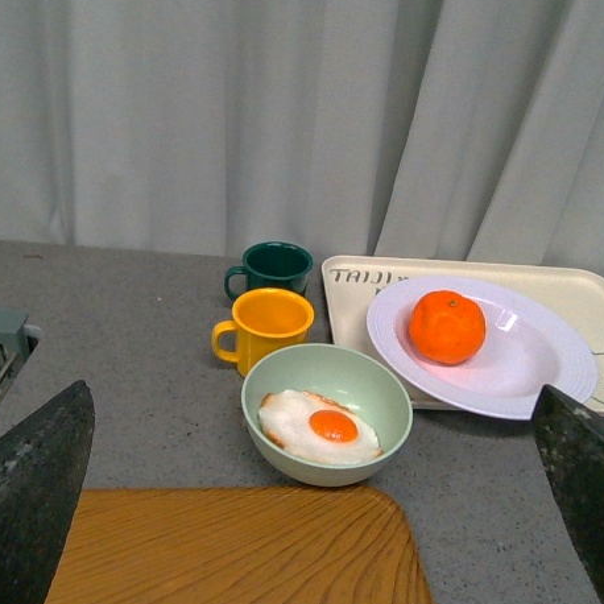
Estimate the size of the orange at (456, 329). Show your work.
True size ≈ 7.3 cm
Edges: (412, 315), (484, 339)
Size in pixels = √((484 − 412)² + (339 − 315)²) = 76 px
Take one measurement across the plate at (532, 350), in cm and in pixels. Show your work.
True size ≈ 22.4 cm
Edges: (368, 310), (593, 385)
Size in pixels = √((593 − 368)² + (385 − 310)²) = 237 px
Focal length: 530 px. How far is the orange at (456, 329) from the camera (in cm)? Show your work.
Distance = focal length × true size ÷ size in pixels = 530 × 7.3 ÷ 76 = 50.9 cm
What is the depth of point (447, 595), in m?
0.345
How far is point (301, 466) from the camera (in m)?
0.364
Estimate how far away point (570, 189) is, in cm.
64.0
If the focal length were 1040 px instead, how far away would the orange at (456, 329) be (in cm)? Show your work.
Distance = focal length × true size ÷ size in pixels = 1040 × 7.3 ÷ 76 = 99.9 cm
